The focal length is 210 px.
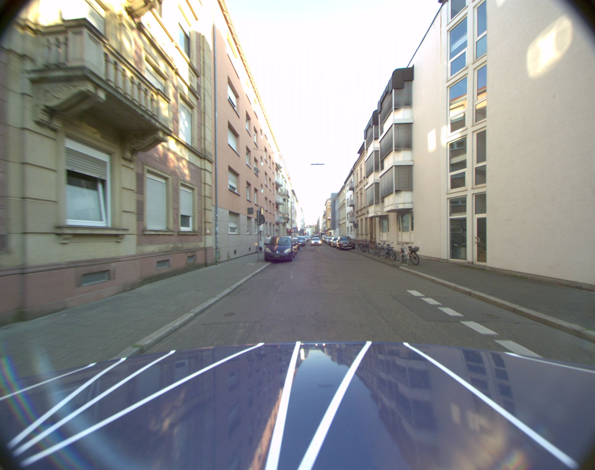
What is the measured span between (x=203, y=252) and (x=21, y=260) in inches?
235

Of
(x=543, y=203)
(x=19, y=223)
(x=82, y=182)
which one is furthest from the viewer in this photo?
(x=543, y=203)

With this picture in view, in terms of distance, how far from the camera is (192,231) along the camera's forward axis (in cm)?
906

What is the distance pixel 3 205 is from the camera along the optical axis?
3441 mm

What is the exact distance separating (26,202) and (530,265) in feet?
40.7

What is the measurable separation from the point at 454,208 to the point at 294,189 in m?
42.8

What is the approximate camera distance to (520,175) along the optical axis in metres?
6.84

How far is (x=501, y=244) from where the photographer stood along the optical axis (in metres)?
7.55

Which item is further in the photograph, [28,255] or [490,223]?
[490,223]

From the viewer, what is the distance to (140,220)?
6239mm

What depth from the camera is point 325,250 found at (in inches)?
968

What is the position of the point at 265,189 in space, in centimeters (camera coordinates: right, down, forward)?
(-357, -509, 2213)

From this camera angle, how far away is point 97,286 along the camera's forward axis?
4.99m

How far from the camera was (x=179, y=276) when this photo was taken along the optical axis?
25.6 feet

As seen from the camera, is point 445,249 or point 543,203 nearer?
point 543,203

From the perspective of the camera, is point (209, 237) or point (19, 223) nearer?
point (19, 223)

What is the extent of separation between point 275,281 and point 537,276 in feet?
27.4

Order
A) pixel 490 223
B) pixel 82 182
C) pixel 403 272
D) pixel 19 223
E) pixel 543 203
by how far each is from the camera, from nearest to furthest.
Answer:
pixel 19 223 < pixel 82 182 < pixel 543 203 < pixel 490 223 < pixel 403 272

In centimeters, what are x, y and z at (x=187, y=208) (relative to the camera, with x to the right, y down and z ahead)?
(-473, -124, 887)

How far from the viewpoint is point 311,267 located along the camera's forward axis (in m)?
11.2

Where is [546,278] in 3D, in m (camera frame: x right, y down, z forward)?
(7.21, 1.19, 6.07)

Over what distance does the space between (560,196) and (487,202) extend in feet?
7.70

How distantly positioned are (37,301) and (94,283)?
3.89ft
